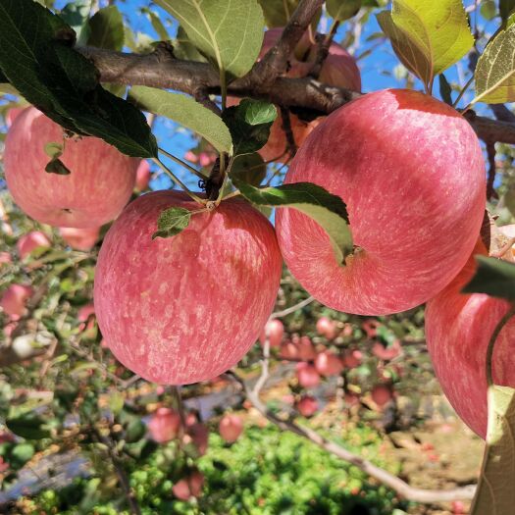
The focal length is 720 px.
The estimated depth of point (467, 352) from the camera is 314 millimeters.
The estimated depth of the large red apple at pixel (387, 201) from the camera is 294 millimeters.
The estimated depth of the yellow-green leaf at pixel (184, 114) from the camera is 289 millimeters.
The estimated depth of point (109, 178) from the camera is 442 millimeters.
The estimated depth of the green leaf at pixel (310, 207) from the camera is 253 millimeters.
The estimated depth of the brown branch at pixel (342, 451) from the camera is 807 millimeters.
